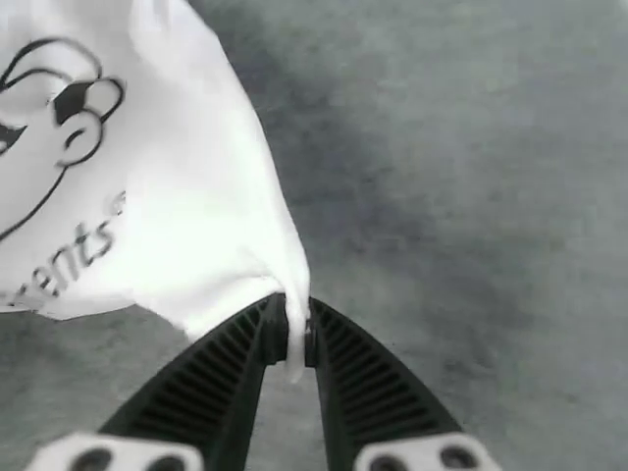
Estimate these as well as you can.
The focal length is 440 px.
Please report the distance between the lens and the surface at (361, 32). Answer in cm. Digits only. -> 26.4
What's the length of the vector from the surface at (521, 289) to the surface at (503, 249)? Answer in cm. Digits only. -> 3.1
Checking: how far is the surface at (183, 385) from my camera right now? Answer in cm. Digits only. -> 9.2
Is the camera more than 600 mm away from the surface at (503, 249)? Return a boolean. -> False
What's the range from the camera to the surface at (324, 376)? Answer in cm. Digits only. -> 10.3
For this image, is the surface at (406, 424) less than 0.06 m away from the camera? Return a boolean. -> False
